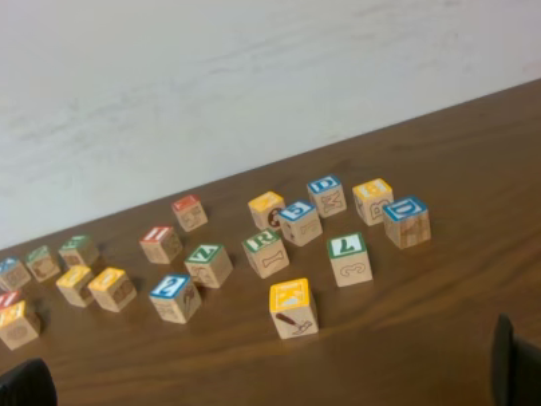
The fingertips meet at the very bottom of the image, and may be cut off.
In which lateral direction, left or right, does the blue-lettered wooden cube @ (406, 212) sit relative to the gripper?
Right
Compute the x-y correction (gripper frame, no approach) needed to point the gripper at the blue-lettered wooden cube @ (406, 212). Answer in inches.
Right by 5 inches and down by 3 inches
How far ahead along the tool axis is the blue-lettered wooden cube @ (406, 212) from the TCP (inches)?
11 inches
